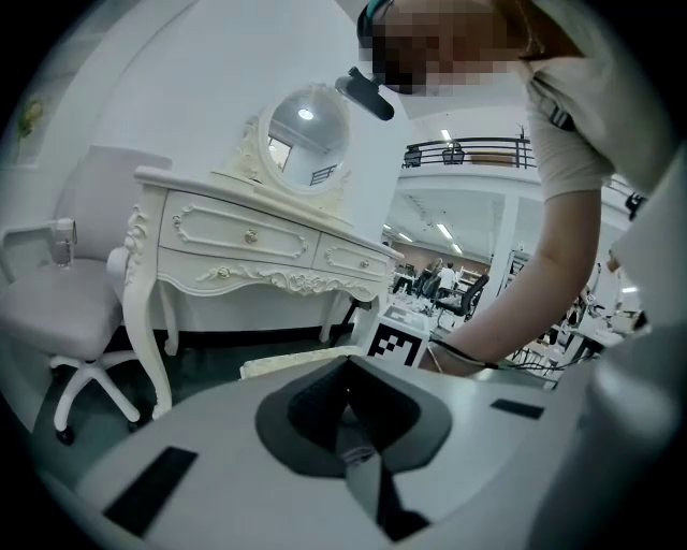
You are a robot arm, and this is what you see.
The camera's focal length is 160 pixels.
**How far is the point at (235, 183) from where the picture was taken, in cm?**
approx. 48.1 cm

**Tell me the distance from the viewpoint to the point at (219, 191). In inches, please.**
approx. 10.2 in

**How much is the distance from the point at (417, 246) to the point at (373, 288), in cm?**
approx. 541.1 cm

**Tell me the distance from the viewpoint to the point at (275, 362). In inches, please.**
approx. 12.0 in

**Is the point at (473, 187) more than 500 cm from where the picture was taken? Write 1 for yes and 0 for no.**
0

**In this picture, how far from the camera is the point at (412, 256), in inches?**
approx. 214.9 in

